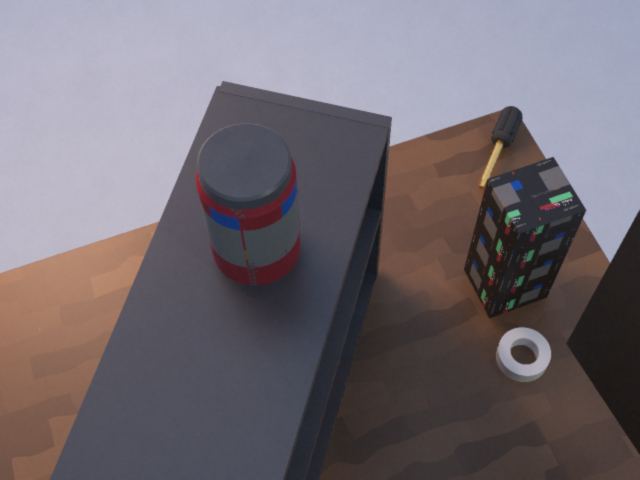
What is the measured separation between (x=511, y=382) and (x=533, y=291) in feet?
0.347

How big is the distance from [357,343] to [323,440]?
124 mm

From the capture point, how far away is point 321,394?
2.824 feet

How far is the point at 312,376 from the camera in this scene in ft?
2.354

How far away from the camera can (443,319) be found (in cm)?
106.8

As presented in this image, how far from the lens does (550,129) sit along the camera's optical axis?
207.0cm

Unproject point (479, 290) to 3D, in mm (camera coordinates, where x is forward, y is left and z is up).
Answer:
(1068, -185, -58)

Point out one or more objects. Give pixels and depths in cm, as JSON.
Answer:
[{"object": "screwdriver", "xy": [502, 137], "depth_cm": 116.4}]

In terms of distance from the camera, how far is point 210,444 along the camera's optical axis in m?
0.692

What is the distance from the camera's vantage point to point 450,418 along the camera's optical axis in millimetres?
1009

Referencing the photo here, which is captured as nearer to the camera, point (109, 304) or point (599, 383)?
point (599, 383)

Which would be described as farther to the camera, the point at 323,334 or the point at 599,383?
the point at 599,383

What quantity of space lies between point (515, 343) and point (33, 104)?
4.789 feet

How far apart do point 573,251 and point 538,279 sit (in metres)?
0.114

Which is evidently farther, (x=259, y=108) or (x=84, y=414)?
(x=259, y=108)

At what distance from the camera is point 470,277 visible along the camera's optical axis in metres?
1.085

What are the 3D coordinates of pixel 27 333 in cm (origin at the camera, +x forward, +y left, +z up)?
(106.6, 33.8, -10.8)

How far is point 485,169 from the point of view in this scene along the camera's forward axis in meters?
1.151
